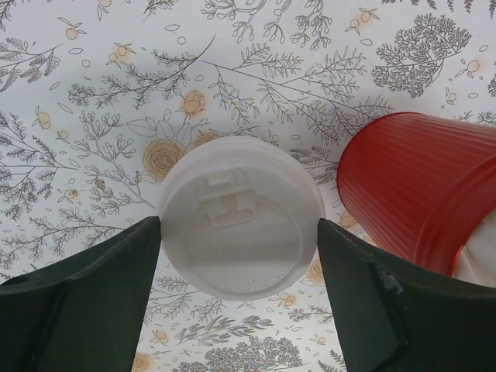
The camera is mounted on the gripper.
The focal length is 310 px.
[request] If the white lid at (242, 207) were pushed straight toward the red cup, which way would it move from the camera's view, right or left?
(1) left
(2) right
[reply] (2) right
[request] Sorting detections by x ascending, would the red cup come after or before an object sitting exactly at the image centre?
(1) before
(2) after
[reply] (2) after
